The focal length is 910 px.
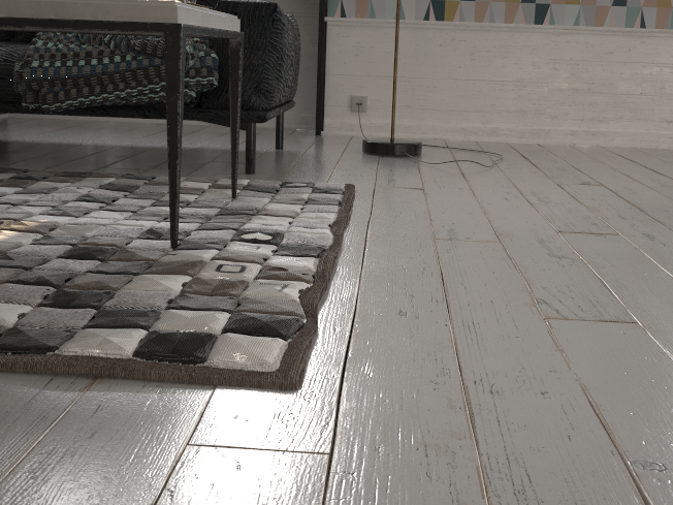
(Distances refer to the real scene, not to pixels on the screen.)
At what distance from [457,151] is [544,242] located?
203 cm

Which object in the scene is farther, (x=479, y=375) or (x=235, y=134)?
(x=235, y=134)

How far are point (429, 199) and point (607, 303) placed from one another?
3.78ft

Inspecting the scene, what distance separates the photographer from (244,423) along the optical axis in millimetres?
1059

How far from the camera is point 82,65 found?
9.85 feet

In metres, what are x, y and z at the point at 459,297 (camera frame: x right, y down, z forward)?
(0.22, 0.08, 1.64)

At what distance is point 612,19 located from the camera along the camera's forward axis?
451 cm

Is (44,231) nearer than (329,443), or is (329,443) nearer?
(329,443)

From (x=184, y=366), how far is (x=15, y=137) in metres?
3.13

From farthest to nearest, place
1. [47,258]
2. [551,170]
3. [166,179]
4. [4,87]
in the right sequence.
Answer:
[551,170], [4,87], [166,179], [47,258]

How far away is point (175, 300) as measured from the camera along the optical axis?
1463 mm

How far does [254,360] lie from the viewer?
1.21 metres

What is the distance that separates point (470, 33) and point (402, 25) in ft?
1.14

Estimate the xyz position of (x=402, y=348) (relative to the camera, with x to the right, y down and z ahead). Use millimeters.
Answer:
(96, 140, 1343)

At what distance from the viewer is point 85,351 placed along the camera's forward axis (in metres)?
1.22

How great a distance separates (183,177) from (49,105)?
522 millimetres

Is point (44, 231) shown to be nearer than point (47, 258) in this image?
No

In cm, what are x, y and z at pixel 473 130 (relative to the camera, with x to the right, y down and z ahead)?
(70, -63, 466)

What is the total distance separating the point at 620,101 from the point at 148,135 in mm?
2362

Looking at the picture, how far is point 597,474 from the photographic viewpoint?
960 mm

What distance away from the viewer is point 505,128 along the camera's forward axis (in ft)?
15.2

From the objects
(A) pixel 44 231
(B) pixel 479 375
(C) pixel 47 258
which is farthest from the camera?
(A) pixel 44 231

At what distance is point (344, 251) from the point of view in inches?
77.8
